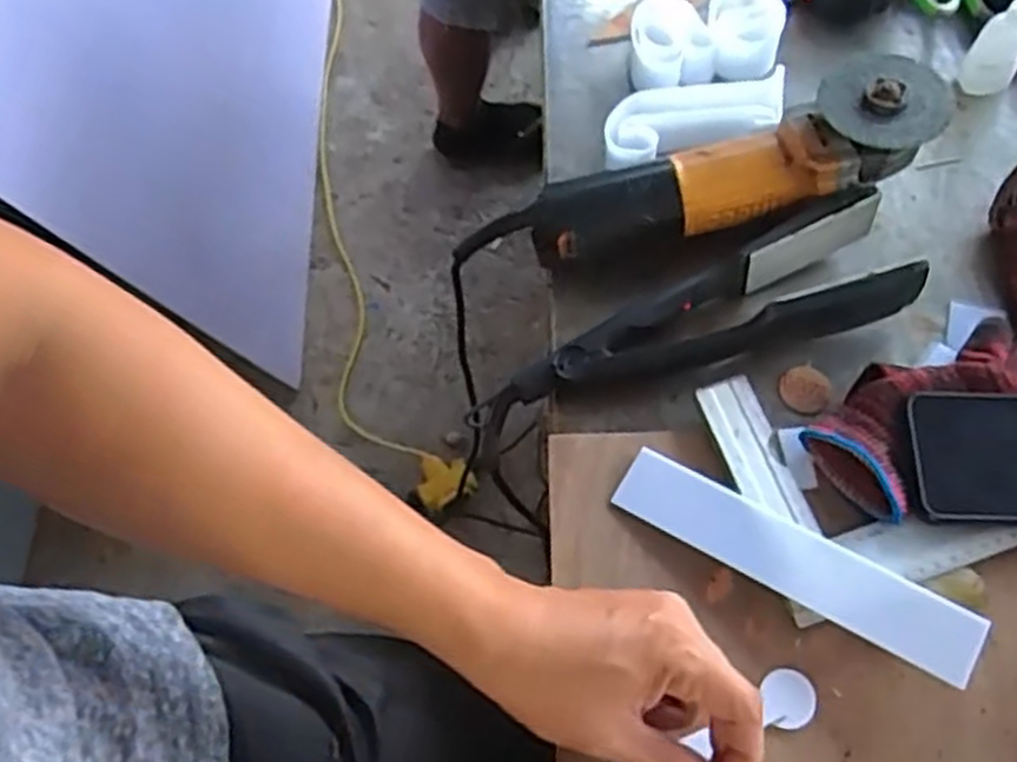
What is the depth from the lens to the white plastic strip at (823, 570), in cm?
50.1
